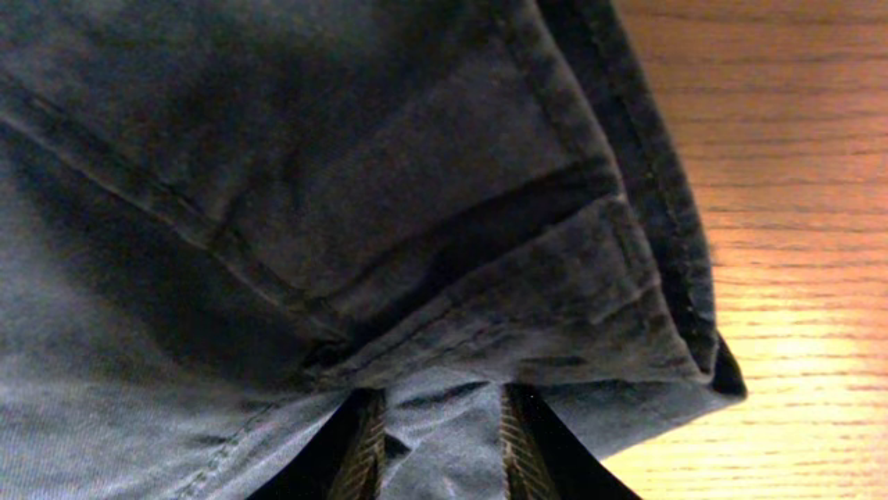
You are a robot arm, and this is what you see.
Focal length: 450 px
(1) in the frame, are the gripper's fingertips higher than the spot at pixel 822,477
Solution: Yes.
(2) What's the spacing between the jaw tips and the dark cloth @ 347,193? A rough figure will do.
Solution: About 5cm.
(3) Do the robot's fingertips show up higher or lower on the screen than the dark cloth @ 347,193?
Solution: Lower.
